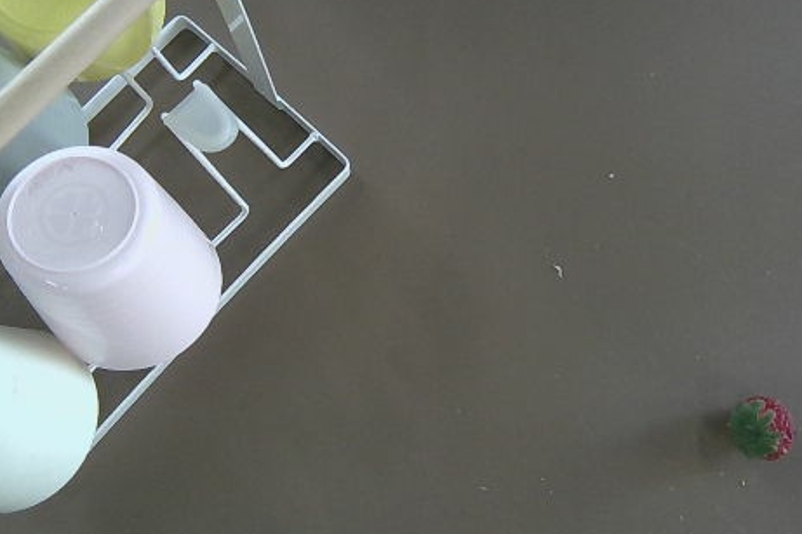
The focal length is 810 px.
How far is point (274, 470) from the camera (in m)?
0.43
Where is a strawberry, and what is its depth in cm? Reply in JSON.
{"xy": [761, 427], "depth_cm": 43.5}
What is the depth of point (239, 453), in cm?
43.4
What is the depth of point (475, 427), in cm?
44.3
